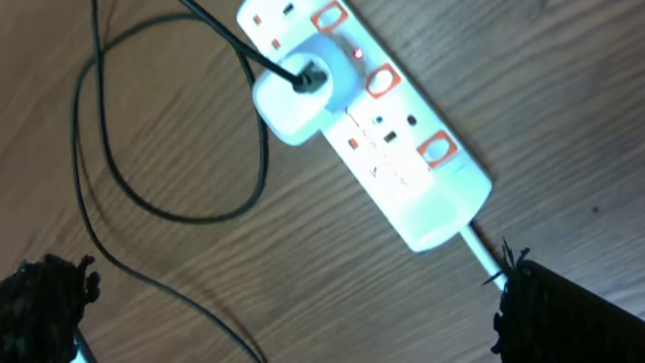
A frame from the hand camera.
- the plug at (296, 109) width: 6.5 centimeters.
- camera range to the plug at (296, 109): 26.5 centimeters.
